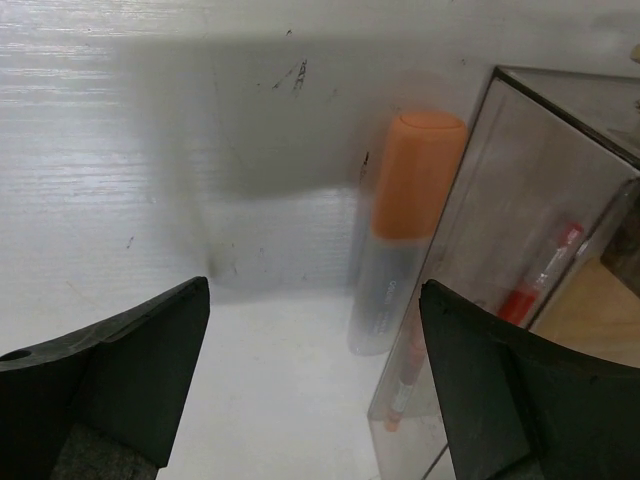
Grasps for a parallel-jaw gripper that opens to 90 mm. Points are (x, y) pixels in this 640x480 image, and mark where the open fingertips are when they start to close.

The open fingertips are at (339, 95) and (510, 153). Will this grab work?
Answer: No

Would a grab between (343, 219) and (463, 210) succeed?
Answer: Yes

